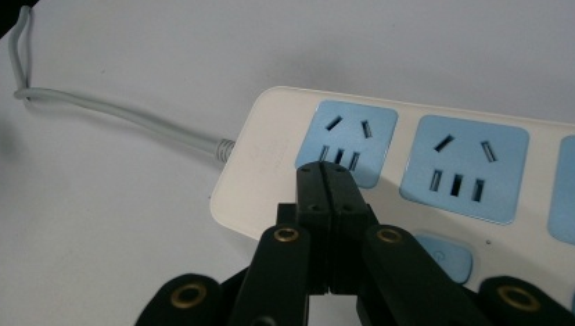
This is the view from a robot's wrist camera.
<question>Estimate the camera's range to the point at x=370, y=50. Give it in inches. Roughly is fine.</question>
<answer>7in</answer>
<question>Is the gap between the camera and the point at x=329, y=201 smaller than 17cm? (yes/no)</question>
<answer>Yes</answer>
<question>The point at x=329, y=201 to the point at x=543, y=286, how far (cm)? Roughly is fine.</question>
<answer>6cm</answer>
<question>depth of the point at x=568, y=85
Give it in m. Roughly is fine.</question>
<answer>0.12m</answer>
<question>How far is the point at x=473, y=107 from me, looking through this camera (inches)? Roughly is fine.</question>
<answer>5in</answer>
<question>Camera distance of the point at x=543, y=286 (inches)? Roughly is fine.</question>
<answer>3in</answer>
